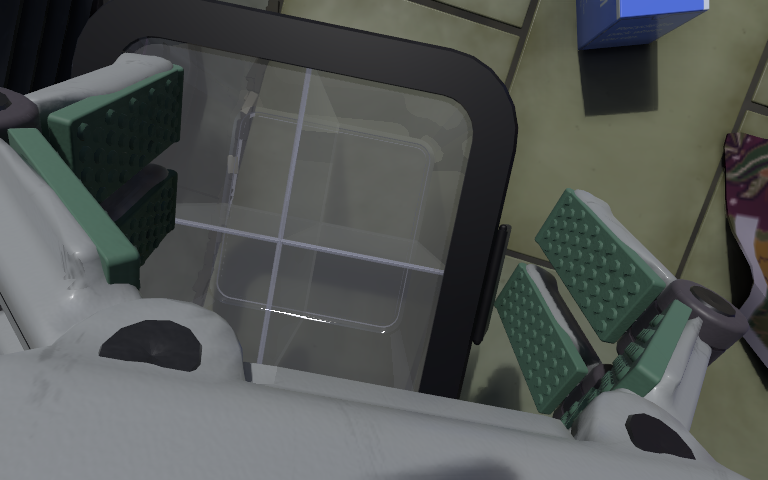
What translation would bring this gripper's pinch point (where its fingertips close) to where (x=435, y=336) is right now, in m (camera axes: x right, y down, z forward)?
(0.022, 0.043, 0.008)

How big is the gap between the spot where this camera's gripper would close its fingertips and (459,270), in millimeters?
37

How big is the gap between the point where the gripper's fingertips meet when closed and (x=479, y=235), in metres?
0.037

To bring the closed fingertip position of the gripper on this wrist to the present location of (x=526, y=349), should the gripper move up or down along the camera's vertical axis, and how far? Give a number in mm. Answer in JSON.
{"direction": "down", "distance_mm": 44}

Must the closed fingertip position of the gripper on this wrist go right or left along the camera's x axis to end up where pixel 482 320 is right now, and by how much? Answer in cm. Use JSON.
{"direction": "right", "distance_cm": 3.8}

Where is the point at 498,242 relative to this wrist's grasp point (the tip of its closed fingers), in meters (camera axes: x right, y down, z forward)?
(0.043, 0.011, 0.005)

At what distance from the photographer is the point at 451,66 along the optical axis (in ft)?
0.417

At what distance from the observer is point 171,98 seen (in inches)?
4.02

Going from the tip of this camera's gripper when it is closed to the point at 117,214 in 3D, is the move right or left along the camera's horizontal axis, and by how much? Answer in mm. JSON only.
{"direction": "left", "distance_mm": 57}

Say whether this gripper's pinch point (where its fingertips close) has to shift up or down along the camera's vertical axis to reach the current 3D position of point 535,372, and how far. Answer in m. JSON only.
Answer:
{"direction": "down", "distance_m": 0.049}

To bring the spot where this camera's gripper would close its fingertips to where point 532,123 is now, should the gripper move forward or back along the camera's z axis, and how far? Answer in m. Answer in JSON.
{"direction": "forward", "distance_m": 0.102}

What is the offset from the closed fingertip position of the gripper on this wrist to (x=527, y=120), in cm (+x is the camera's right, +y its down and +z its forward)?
(8.6, -5.7, 10.2)

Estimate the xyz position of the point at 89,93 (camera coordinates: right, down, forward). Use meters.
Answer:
(-0.054, -0.027, 0.075)

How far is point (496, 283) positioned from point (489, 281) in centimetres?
1.0

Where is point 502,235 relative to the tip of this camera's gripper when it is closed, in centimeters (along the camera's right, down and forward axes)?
(4.4, 0.9, 0.5)

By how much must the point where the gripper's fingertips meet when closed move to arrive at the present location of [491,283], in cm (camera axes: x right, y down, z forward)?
(4.1, 2.5, 0.7)

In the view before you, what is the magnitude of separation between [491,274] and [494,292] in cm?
1.3

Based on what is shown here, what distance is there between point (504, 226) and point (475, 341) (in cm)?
4.0

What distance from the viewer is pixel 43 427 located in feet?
0.092

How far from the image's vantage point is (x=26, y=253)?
0.048 metres
